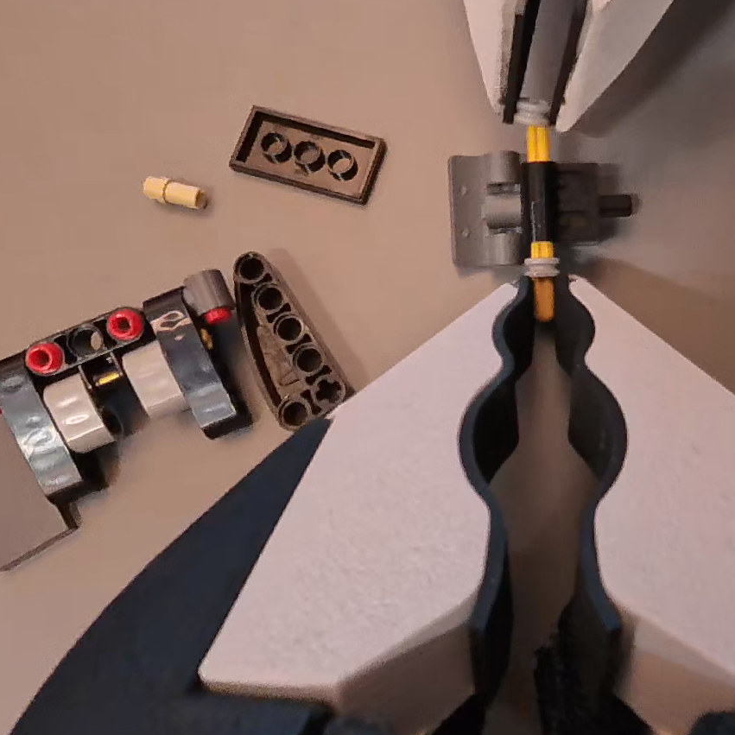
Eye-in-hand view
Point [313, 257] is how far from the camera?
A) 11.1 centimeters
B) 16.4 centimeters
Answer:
B
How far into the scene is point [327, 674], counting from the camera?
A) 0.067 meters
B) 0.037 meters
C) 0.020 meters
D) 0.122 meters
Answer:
A
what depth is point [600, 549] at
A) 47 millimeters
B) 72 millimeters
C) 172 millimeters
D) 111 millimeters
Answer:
B
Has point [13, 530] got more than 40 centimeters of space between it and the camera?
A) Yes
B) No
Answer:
B
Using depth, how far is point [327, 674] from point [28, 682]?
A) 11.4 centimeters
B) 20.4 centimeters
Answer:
A
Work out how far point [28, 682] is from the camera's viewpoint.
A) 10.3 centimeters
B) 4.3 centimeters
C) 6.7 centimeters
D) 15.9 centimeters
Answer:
D
